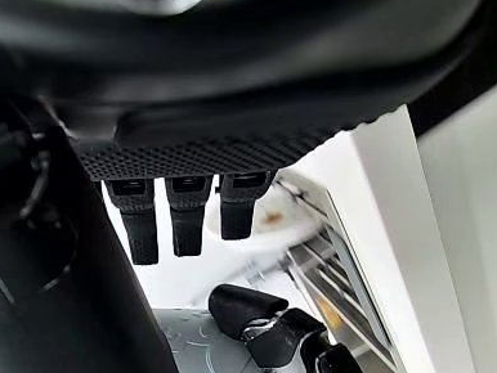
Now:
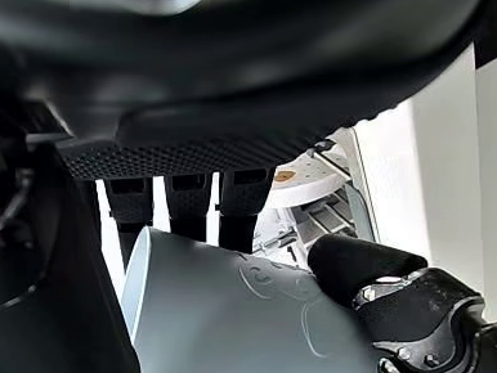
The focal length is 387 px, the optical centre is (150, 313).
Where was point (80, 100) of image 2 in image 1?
on the gripper
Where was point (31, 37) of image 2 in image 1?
on the gripper
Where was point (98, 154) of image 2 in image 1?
on the gripper
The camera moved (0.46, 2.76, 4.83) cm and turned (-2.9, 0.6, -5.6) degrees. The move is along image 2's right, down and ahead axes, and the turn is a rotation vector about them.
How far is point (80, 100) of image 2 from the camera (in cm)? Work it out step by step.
In image 1: it moves with the camera, so can't triangulate
Depth ≈ 5.5 cm
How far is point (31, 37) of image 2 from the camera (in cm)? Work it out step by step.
In image 1: it moves with the camera, so can't triangulate
Depth ≈ 4.4 cm
